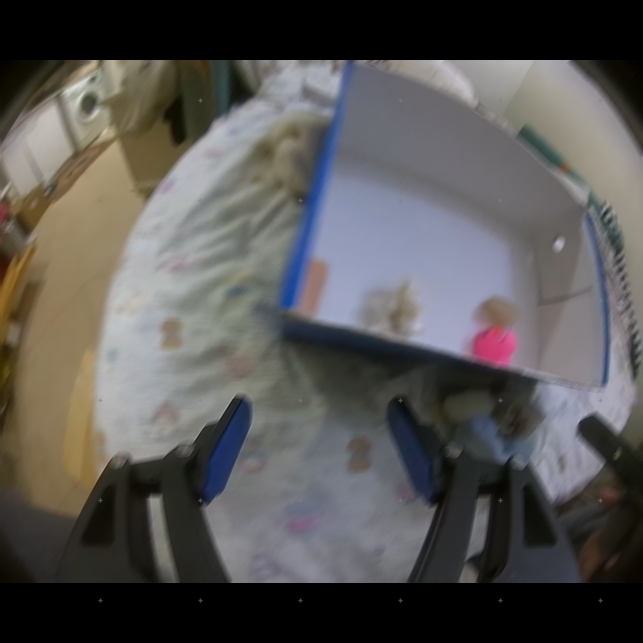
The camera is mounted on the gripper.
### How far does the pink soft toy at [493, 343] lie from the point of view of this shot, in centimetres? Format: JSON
{"estimate_cm": 19.5}

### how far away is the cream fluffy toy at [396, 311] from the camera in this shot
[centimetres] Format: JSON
{"estimate_cm": 19.1}

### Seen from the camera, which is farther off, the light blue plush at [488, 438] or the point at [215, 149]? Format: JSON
{"estimate": "point at [215, 149]"}

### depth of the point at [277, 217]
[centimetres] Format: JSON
{"estimate_cm": 22.9}

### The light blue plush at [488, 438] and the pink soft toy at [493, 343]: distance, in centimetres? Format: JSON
{"estimate_cm": 9.5}

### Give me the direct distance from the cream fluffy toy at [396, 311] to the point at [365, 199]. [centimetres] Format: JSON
{"estimate_cm": 12.2}

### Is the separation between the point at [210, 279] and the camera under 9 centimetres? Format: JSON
{"estimate": false}

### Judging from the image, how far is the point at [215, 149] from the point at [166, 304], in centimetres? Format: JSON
{"estimate_cm": 22.2}

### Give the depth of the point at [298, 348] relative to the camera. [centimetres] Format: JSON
{"estimate_cm": 18.7}

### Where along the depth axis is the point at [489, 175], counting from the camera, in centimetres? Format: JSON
{"estimate_cm": 18.8}

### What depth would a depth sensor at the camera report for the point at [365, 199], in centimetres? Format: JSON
{"estimate_cm": 22.2}

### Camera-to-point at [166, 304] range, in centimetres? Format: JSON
{"estimate_cm": 17.8}

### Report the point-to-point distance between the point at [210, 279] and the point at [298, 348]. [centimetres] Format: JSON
{"estimate_cm": 9.6}

